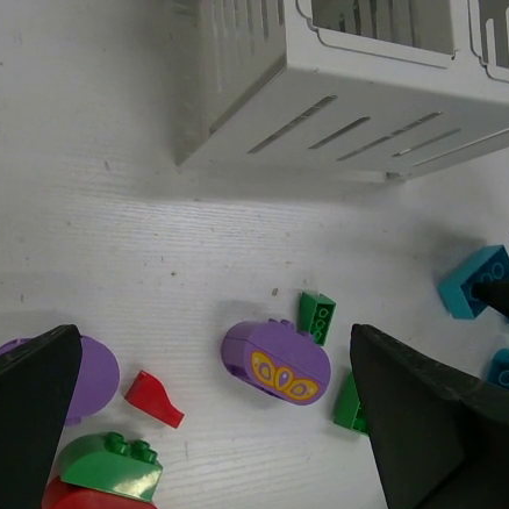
(1) Quick one: tapping the green brick at (349, 415) to move it farther from the purple rounded lego at (271, 357). left or right side, as seen in the image?
Solution: left
(2) Suppose a hand presses on the camera-view left side of the green brick at (349, 415) and shoves it sideways; will the green brick at (349, 415) go away from the gripper or toward the gripper?
Solution: away from the gripper
(3) If this image is rotated 90 degrees clockwise, would the small green lego at (315, 307) end up above or below the gripper?
Solution: below
